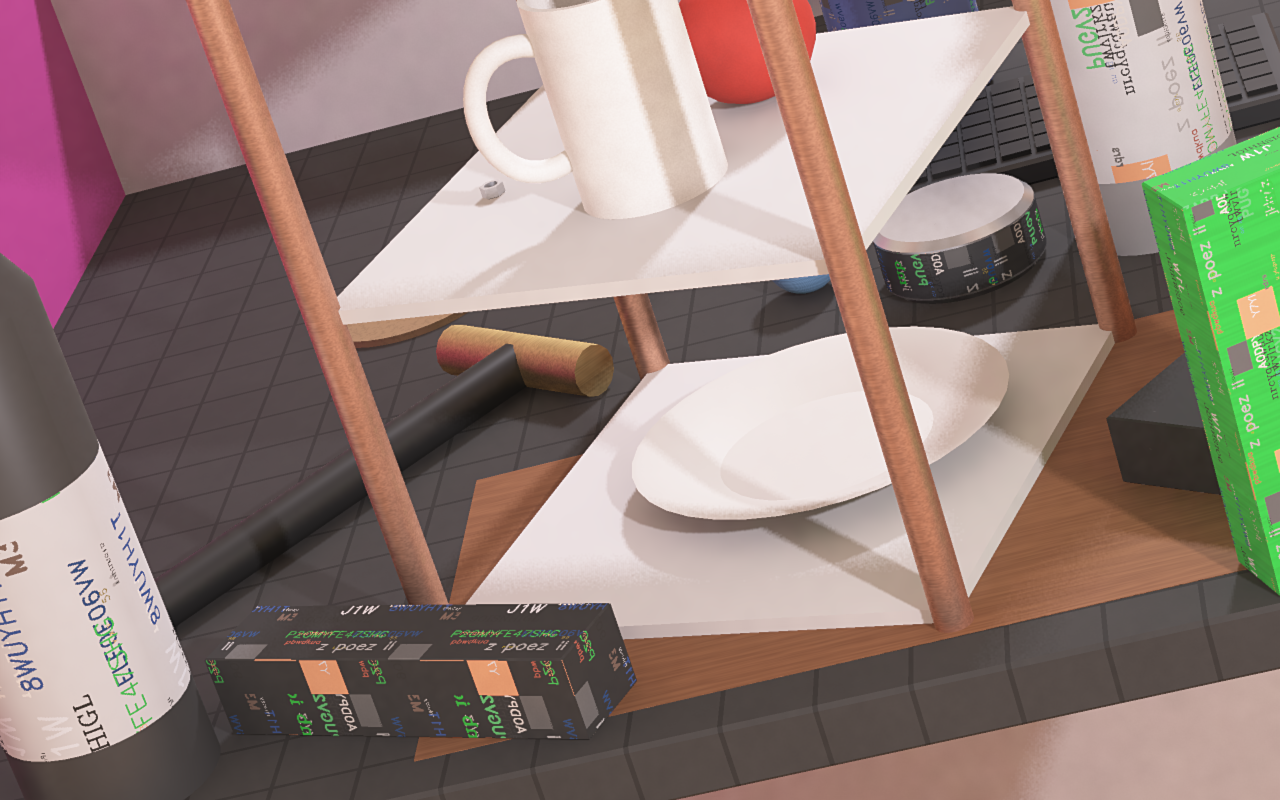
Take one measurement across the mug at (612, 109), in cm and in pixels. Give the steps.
Physical size: about 10.5 cm
Endpoints: (464, 109), (710, 109)
Size in the image = 710 - 464 = 246 px
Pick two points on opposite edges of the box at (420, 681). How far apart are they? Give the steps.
Physical size: about 5.8 cm
Endpoints: (420, 605), (420, 736)
Size in the image = 736 - 605 = 131 px
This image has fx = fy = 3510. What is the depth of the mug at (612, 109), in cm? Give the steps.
Depth = focal length * physical size / size in the image = 3510 * 10.5 / 246 = 149.8 cm
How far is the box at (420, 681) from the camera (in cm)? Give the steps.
Depth = focal length * physical size / size in the image = 3510 * 5.8 / 131 = 155.4 cm
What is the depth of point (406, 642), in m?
1.508
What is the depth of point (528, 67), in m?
2.250
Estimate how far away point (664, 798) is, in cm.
146.2
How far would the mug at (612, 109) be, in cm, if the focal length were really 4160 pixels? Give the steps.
Depth = focal length * physical size / size in the image = 4160 * 10.5 / 246 = 177.6 cm
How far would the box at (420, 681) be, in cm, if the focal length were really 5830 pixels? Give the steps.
Depth = focal length * physical size / size in the image = 5830 * 5.8 / 131 = 258.1 cm
